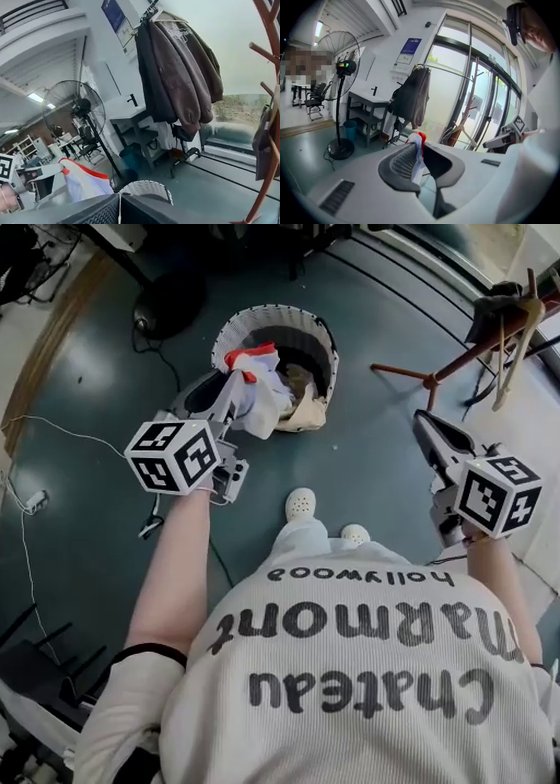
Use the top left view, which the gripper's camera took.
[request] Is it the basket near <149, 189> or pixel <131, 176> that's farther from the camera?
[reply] Pixel <131, 176>.
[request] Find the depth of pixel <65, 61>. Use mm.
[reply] Approx. 2718 mm.
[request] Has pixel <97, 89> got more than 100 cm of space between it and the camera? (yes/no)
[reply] Yes.
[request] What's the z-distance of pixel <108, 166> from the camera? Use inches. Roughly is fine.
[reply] Approx. 72 in.
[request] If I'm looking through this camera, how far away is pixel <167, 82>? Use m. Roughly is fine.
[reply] Approx. 0.65 m.
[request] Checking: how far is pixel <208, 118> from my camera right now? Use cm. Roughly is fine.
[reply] Approx. 66 cm.
